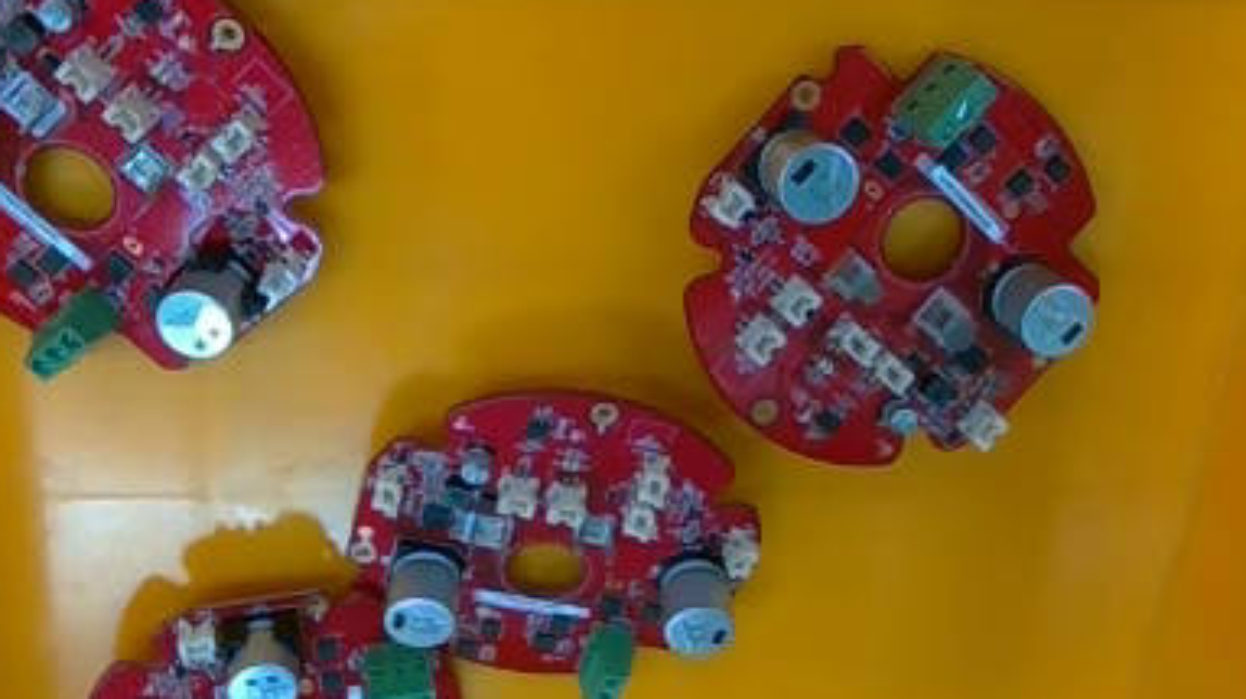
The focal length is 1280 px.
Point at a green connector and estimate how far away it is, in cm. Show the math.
Position in the image: (86, 320)
Endpoints: (34, 372), (110, 296)
Span in the image = √((110 - 34)² + (372 - 296)²) = 107 px
True span ≈ 2.1 cm
Depth = focal length × true span / span in the image = 1280 × 2.1 / 107 = 25.1 cm
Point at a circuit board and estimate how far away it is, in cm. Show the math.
Position in the image: (808, 320)
Endpoints: (752, 424), (1030, 102)
Span in the image = √((1030 - 752)² + (424 - 102)²) = 425 px
True span ≈ 9.0 cm
Depth = focal length × true span / span in the image = 1280 × 9.0 / 425 = 27.1 cm
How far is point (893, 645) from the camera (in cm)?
32.5
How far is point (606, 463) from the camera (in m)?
0.281
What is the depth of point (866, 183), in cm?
26.5
